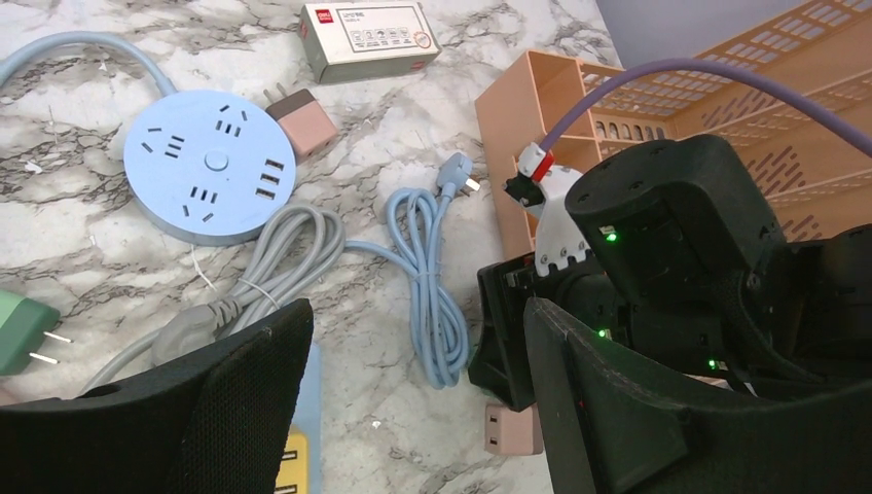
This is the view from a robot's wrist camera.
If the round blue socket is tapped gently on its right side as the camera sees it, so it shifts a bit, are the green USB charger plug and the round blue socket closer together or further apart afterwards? closer together
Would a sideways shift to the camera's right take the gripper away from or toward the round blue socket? away from
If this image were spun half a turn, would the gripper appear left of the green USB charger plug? yes
